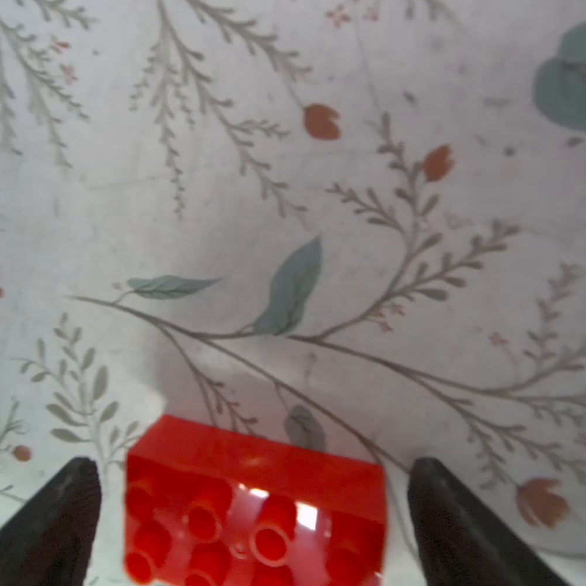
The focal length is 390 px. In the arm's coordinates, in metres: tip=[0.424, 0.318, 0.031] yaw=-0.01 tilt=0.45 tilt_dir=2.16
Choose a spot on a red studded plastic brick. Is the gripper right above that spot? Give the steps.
Red studded plastic brick: pixel (255, 525)
Where the gripper would land: (255, 483)
Error right in the picture ≈ 0.002 m
Error up in the picture ≈ -0.004 m
Picture right, in the arm's axes = (cos(yaw), sin(yaw)) = (cos(-0.01), sin(-0.01)) = (1.000, -0.010)
Picture up, in the arm's axes = (-sin(yaw), cos(yaw)) = (0.010, 1.000)
Move = error right × picture right + error up × picture up = 0.002 × (1.000, -0.010) + (-0.004) × (0.010, 1.000) = (0.002, -0.004) m
Target = tip + move = (0.424, 0.318) + (0.002, -0.004) = (0.426, 0.314) m
Distance to move = √(0.002² + (-0.004)²) = 0.004 m
Lined up (within 0.02 m)? 0.004 < 0.02, so yes
